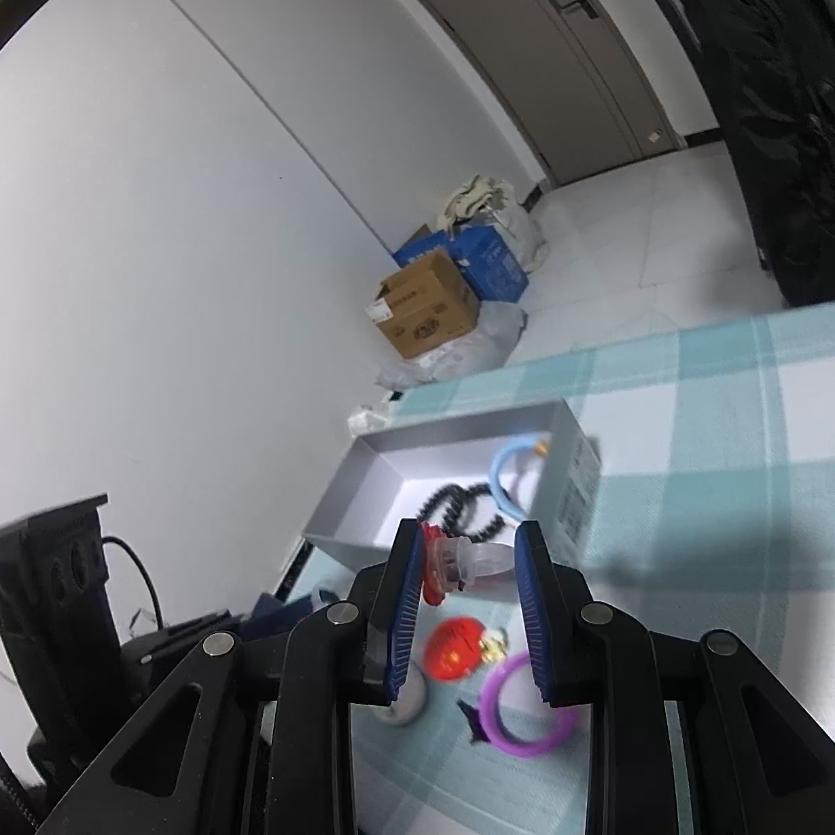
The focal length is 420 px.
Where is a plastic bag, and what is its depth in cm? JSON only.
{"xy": [488, 346], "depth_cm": 115.4}
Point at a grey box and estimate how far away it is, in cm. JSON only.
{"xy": [390, 471], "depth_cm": 34.3}
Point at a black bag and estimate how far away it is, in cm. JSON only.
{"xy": [797, 213], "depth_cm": 27.4}
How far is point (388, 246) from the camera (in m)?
1.345
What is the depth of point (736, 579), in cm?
15.5
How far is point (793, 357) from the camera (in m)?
0.206
